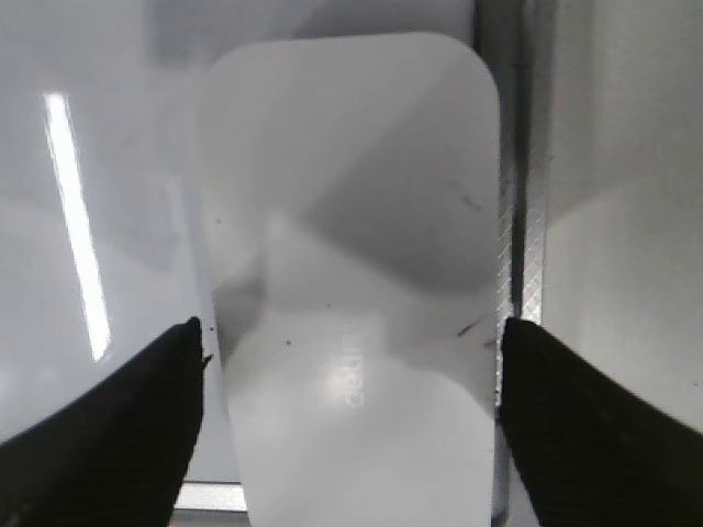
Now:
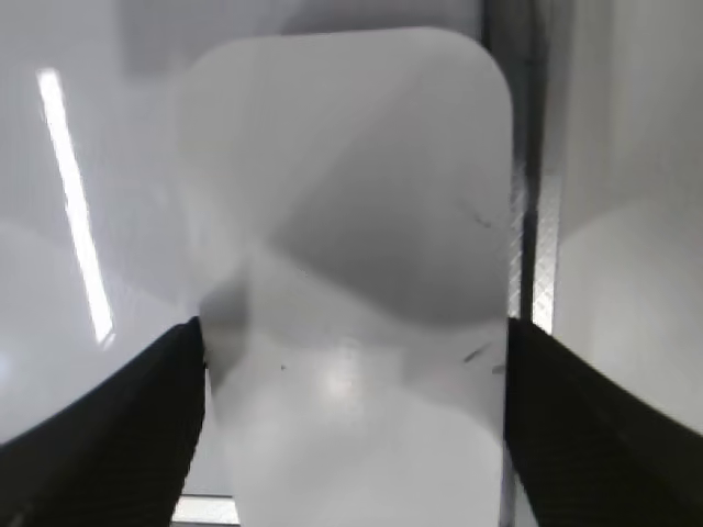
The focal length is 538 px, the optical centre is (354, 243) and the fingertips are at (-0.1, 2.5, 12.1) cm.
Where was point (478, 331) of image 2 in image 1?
[469, 303]
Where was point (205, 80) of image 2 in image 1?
[224, 80]
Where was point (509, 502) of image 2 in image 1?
[503, 486]
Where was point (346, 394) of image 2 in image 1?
[346, 368]
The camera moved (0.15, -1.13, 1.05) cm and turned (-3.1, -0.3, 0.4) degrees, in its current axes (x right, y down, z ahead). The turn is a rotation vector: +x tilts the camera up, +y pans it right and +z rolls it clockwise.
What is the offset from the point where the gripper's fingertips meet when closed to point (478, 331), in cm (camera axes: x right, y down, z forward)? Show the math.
Match in image 1: (469, 303)
Lens distortion: small
Without the rotation = (469, 303) rotated by (3.1, 0.3, -0.4) degrees = (472, 273)
Disparity in y = 273 - 331 = -58 px
Pixels from centre = 273 - 243 = 30 px
Depth = (focal length * move down - pixels from centre * move ahead) / disparity = (538 * (-1.13) - 30 * 1.05) / (-58) = (-607.94 - 31.5) / (-58) = -639.44 / (-58) = 11.0 cm
Right of the camera = (x - centre x) * depth / focal length = (478 - 354) * 11.0 / 538 = 2.5 cm
Down from the camera = (y - centre y) * depth / focal length = (331 - 243) * 11.0 / 538 = 1.8 cm
From the fingertips = (right, down, depth) - fingertips = (2.5, 1.8, 11.0) - (-0.1, 2.5, 12.1) = (2.6, -0.7, -1.1) cm
Would closing now pinch that exact spot? maybe
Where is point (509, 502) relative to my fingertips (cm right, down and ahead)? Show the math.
Match in image 1: (503, 486)
Lens distortion: small
Without the rotation = (503, 486) rotated by (3.1, 0.3, -0.4) degrees = (504, 451)
Disparity in y = 451 - 502 = -51 px
Pixels from centre = 451 - 243 = 208 px
Depth = (focal length * move down - pixels from centre * move ahead) / disparity = (538 * (-1.13) - 208 * 1.05) / (-51) = (-607.94 - 218.4) / (-51) = -826.34 / (-51) = 16.2 cm
Right of the camera = (x - centre x) * depth / focal length = (509 - 354) * 16.2 / 538 = 4.7 cm
Down from the camera = (y - centre y) * depth / focal length = (502 - 243) * 16.2 / 538 = 7.8 cm
From the fingertips = (right, down, depth) - fingertips = (4.7, 7.8, 16.2) - (-0.1, 2.5, 12.1) = (4.8, 5.3, 4.1) cm
Would closing now pinch that exact spot? no
